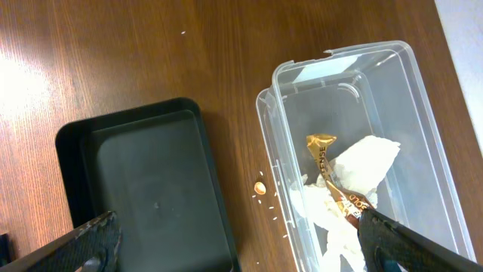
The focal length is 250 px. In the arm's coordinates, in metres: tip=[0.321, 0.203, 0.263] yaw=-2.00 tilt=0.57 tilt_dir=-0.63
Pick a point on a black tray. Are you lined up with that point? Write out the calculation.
Black tray: pixel (134, 153)
Where the gripper would land: (218, 178)
Offset right in the image ~ -0.120 m
Offset up in the image ~ 0.034 m
Image right, in the arm's axes = (cos(yaw), sin(yaw)) = (cos(-2.00), sin(-2.00)) = (-0.416, -0.909)
Image up, in the arm's axes = (-sin(yaw), cos(yaw)) = (0.909, -0.416)
Move = offset right * image right + offset up * image up = -0.120 * (-0.416, -0.909) + 0.034 * (0.909, -0.416) = (0.081, 0.095) m
Goal = tip + move = (0.321, 0.203) + (0.081, 0.095) = (0.402, 0.298) m
Distance to move = sqrt(0.081**2 + 0.095**2) = 0.125 m
Lined up (within 0.02 m)? 0.125 >= 0.02, so no
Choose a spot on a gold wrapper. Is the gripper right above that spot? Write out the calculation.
Gold wrapper: pixel (352, 202)
Where the gripper would land: (218, 178)
Offset right in the image ~ 0.183 m
Offset up in the image ~ -0.030 m
Image right, in the arm's axes = (cos(yaw), sin(yaw)) = (cos(-2.00), sin(-2.00)) = (-0.416, -0.909)
Image up, in the arm's axes = (-sin(yaw), cos(yaw)) = (0.909, -0.416)
Move = offset right * image right + offset up * image up = 0.183 * (-0.416, -0.909) + (-0.030) * (0.909, -0.416) = (-0.103, -0.154) m
Goal = tip + move = (0.321, 0.203) + (-0.103, -0.154) = (0.218, 0.049) m
Distance to move = sqrt((-0.103)**2 + (-0.154)**2) = 0.185 m
Lined up (within 0.02 m)? 0.185 >= 0.02, so no
